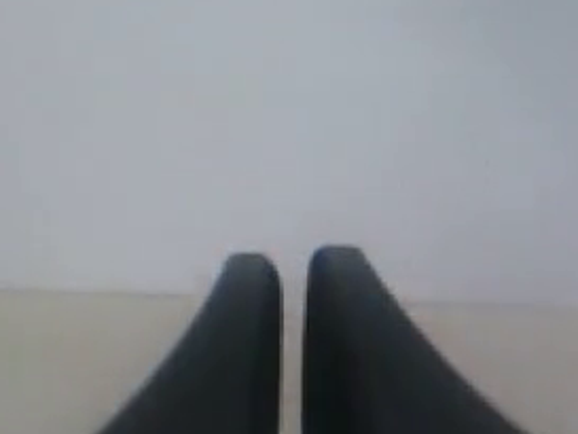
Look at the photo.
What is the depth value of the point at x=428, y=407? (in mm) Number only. 84
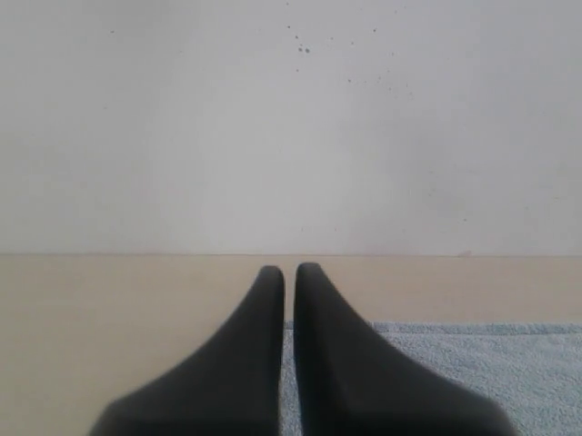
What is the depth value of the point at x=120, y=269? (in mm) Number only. 671
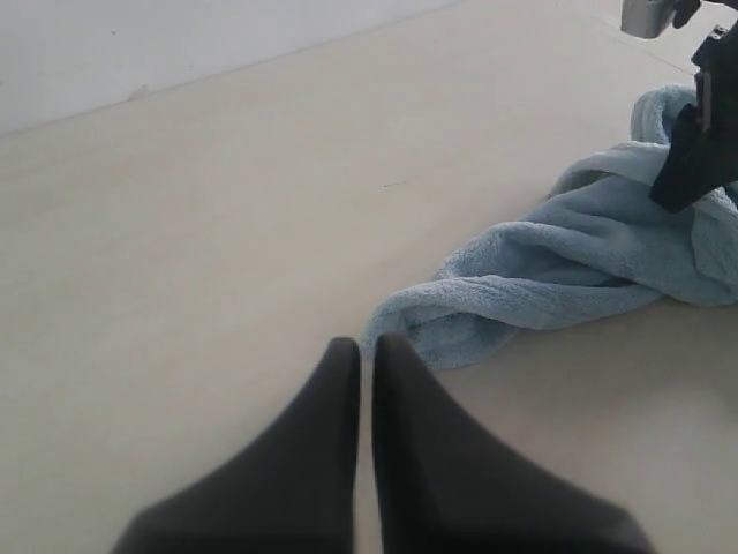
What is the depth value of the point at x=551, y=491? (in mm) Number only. 62
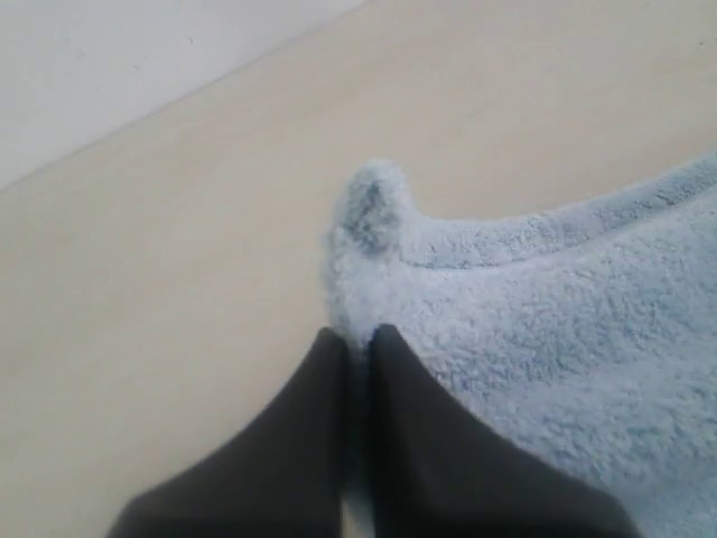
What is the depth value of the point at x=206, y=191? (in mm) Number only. 443
